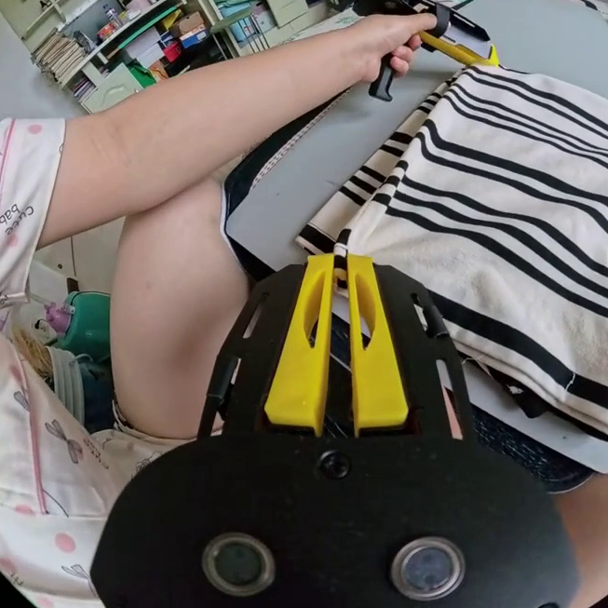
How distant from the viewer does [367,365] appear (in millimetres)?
73

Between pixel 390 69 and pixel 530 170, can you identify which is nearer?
pixel 530 170

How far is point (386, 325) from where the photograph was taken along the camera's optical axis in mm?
82

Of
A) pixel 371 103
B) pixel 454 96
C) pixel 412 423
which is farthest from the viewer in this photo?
pixel 371 103

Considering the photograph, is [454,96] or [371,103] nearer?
[454,96]

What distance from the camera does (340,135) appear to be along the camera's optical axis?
0.20m

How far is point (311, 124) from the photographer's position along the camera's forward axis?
221 mm

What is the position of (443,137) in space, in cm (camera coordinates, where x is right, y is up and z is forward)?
(10.9, 12.8, 15.9)

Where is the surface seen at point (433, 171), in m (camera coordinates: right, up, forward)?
(0.092, 0.093, 0.156)

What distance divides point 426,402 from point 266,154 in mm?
244

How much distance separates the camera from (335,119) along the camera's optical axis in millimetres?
213

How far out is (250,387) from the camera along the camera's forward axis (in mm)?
71

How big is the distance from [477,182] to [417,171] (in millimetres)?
44

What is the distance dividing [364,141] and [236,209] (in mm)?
128

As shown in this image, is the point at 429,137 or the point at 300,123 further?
the point at 300,123

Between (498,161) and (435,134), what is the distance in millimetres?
55

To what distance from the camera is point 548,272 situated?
110 mm

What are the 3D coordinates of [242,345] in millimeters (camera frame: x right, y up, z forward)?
(-19, -13, 82)

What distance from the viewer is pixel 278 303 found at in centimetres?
9.4

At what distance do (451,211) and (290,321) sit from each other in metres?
0.13

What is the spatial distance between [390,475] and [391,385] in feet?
0.08

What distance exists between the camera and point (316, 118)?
0.22 meters

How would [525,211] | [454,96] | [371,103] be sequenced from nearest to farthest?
1. [525,211]
2. [454,96]
3. [371,103]
